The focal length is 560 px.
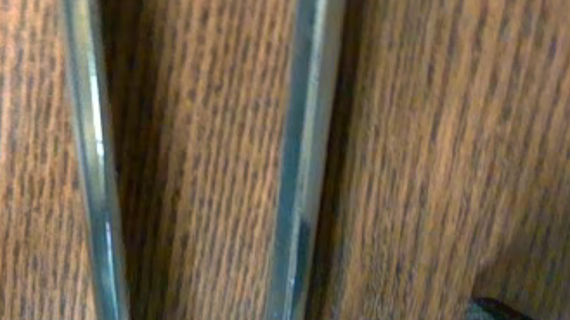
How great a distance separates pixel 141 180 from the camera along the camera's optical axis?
0.290 ft

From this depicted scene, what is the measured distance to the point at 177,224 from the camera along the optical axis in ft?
0.30

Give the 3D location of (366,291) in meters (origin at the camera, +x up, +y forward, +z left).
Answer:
(-0.022, 0.100, -0.013)

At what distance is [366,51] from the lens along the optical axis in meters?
0.09

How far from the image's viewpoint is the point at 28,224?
8.9 cm

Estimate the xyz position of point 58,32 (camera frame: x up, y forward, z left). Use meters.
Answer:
(0.019, 0.079, 0.034)

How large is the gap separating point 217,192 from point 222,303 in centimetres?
2.1

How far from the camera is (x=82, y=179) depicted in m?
0.09

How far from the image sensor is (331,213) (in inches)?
3.72

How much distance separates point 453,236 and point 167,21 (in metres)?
0.06

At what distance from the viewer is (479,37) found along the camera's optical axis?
3.45 inches

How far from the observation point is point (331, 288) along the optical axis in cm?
9.9

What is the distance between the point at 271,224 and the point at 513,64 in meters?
0.04

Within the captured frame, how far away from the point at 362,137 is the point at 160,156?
1.25 inches

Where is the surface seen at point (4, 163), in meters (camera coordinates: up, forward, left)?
(-0.001, 0.085, 0.045)

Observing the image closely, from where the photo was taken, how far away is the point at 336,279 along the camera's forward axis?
0.325ft

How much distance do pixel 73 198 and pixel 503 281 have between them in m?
0.07
